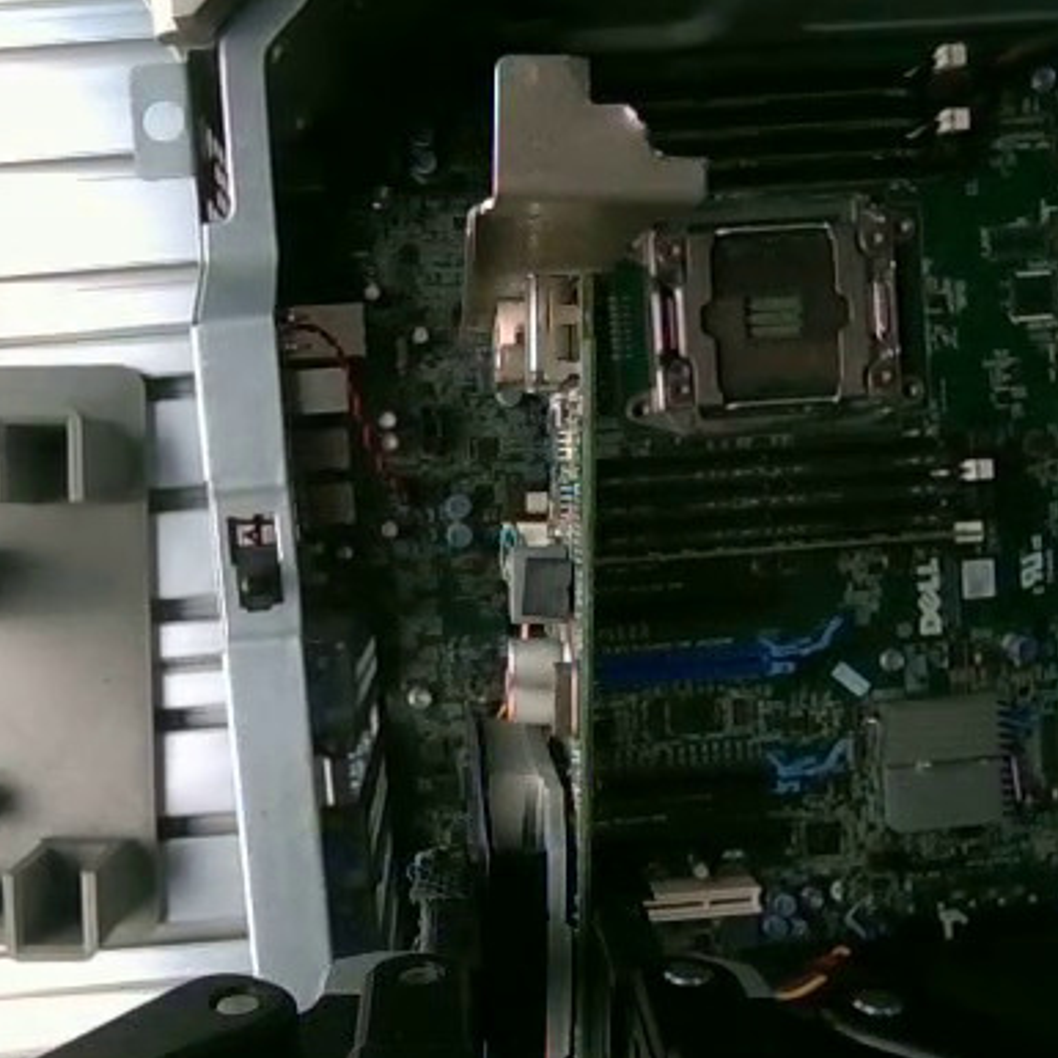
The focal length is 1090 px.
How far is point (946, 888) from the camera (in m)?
0.38
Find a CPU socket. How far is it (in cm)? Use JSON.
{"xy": [776, 322], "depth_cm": 36.7}
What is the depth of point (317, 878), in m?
0.23
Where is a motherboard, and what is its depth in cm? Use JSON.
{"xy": [891, 677], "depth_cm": 37.8}
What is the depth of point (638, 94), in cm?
36.3
